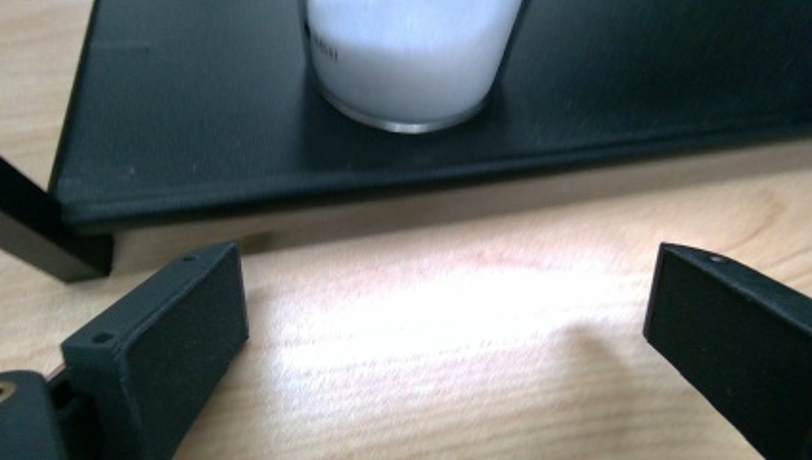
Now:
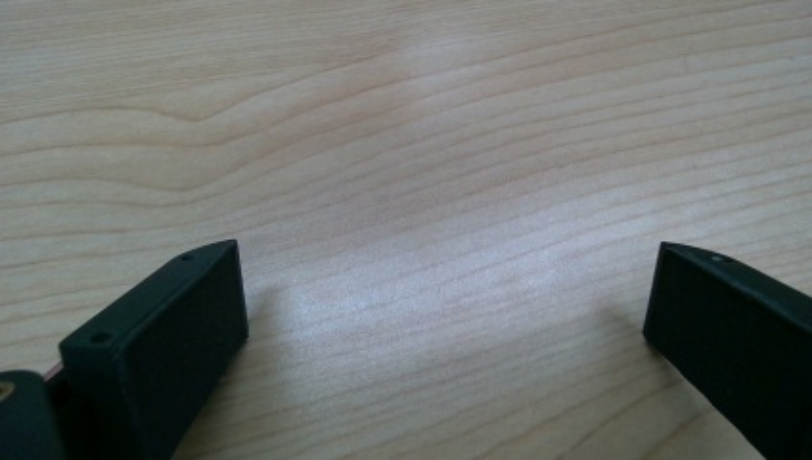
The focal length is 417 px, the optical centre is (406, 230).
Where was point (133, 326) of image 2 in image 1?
on the gripper
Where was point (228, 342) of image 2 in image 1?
on the gripper
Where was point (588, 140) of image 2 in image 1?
out of view
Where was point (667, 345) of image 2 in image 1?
on the gripper
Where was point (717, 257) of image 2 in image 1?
on the gripper
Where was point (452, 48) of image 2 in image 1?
out of view
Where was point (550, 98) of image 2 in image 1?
out of view
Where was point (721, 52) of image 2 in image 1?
out of view
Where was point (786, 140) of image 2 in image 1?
out of view
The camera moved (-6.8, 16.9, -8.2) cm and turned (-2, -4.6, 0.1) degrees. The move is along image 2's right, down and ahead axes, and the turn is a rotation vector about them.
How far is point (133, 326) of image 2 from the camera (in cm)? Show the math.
In image 1: it moves with the camera, so can't triangulate
Depth by eye ≈ 5.6 cm
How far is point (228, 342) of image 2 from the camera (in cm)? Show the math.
In image 1: it moves with the camera, so can't triangulate
Depth by eye ≈ 7.8 cm
